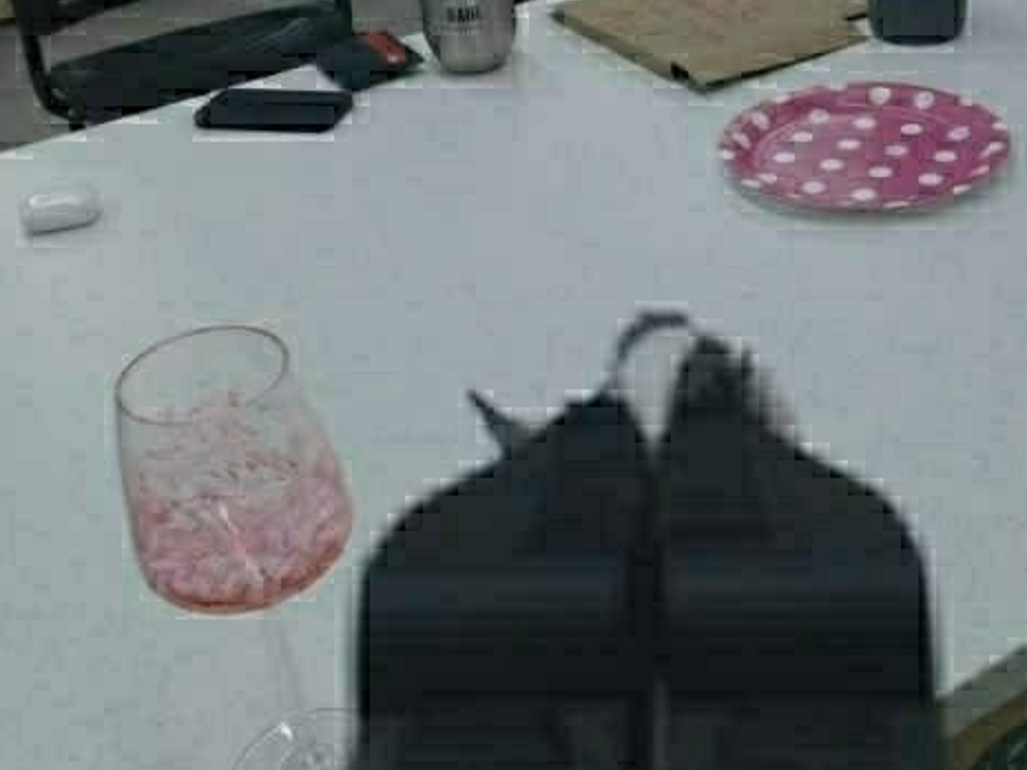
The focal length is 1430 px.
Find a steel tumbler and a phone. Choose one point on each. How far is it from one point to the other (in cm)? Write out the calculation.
Steel tumbler: pixel (468, 5), depth ≈ 119.7 cm
Phone: pixel (271, 111), depth ≈ 118.9 cm
Offset across the image ≈ 18.7 cm
Depth offset = 119.7 - 118.9 = 0.8 cm
Straight-line distance = sqrt(offset across the image^2 + depth offset^2) = sqrt(18.7^2 + 0.8^2) = 18.7 cm
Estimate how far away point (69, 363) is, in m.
0.901
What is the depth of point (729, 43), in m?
1.232
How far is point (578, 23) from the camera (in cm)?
129.9
